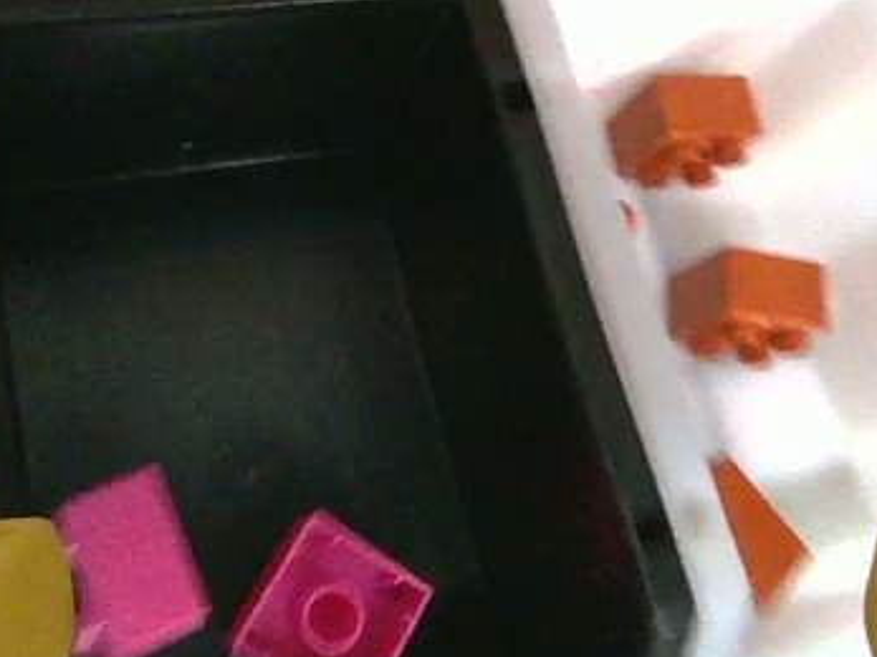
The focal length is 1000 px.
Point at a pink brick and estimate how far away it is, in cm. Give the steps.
Position in the image: (334, 610)
Opposite edges: (264, 578), (397, 656)
Apparent size = sqrt((397 - 264)**2 + (656 - 578)**2) = 154 px
Actual size ~ 3.3 cm
Distance from the camera = focal length * actual size / apparent size = 1000 * 3.3 / 154 = 21.4 cm
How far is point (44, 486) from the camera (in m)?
0.22
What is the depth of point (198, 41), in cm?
19.9
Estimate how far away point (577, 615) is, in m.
0.20
